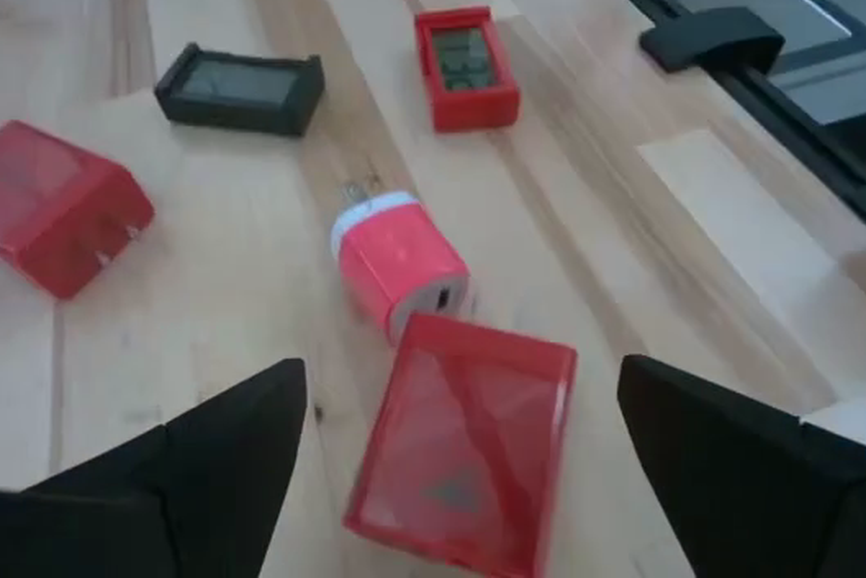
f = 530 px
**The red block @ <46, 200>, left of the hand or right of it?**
left

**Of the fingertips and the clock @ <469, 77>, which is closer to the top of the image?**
the clock @ <469, 77>

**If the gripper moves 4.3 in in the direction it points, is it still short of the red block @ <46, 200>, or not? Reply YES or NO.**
NO

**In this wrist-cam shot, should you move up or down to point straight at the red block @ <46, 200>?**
up

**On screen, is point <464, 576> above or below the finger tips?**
below

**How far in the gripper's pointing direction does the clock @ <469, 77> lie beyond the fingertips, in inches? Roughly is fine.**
6 in

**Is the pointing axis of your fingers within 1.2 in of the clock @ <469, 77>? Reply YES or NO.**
NO

